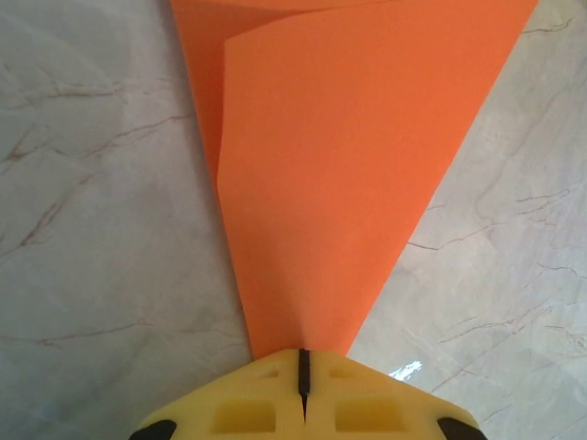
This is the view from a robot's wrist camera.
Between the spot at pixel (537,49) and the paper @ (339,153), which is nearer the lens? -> the paper @ (339,153)
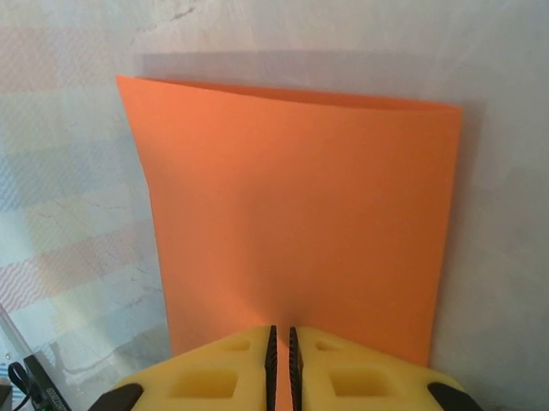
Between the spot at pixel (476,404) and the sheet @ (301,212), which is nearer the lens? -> the spot at pixel (476,404)
